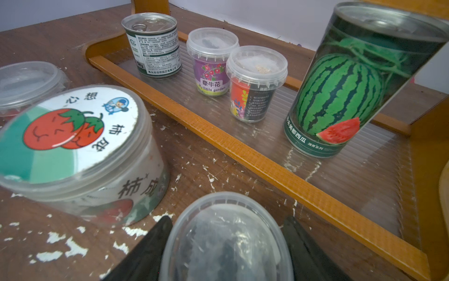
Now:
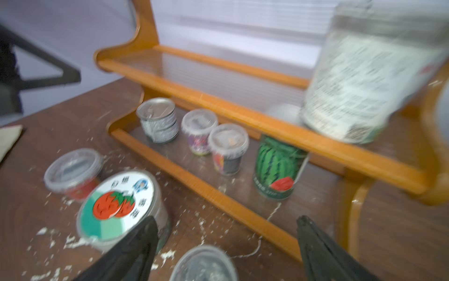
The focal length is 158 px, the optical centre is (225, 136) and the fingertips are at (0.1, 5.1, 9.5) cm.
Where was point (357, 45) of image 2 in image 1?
out of view
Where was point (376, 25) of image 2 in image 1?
out of view
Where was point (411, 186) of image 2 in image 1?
out of view
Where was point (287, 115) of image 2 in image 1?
out of view
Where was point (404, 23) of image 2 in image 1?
out of view
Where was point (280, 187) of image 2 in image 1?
[333, 137]
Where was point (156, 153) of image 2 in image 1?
[150, 87]
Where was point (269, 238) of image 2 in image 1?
[314, 205]
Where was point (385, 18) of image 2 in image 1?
out of view
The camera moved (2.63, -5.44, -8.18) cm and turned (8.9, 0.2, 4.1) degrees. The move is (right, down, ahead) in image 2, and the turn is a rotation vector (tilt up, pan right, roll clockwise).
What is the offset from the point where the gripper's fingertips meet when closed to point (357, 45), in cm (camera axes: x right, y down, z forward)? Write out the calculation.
Same point in image 1: out of view, so can't triangulate
Estimated depth ≈ 11.8 cm
Right of the camera ≈ 9.9 cm
Down from the camera ≈ -6.4 cm
From the fingertips = (right, down, depth) - fingertips = (9.9, -6.4, 11.8) - (0.1, 5.1, 9.5) = (9.8, -11.5, 2.3) cm
Between the fingers? no
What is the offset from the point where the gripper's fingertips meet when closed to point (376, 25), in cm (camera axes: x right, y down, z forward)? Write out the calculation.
Same point in image 1: out of view, so can't triangulate
Estimated depth ≈ 10.7 cm
Right of the camera ≈ 10.3 cm
Down from the camera ≈ -7.1 cm
From the fingertips = (right, down, depth) - fingertips = (10.3, -7.1, 10.7) - (0.1, 5.1, 9.5) = (10.2, -12.2, 1.2) cm
Between the fingers? no
